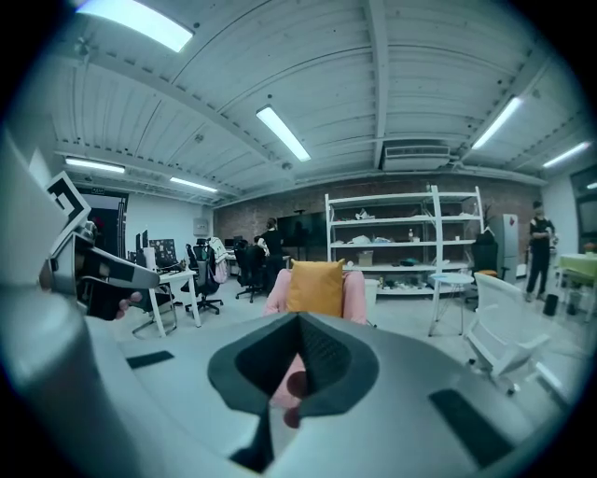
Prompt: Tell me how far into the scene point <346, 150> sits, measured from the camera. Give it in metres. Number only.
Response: 2.45

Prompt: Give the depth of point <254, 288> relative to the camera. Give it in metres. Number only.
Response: 2.73

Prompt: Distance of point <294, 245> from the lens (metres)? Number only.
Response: 3.11

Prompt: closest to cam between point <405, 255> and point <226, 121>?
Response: point <226, 121>

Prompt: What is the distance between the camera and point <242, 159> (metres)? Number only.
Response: 2.59

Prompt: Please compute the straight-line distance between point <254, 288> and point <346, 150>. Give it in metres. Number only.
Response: 3.34

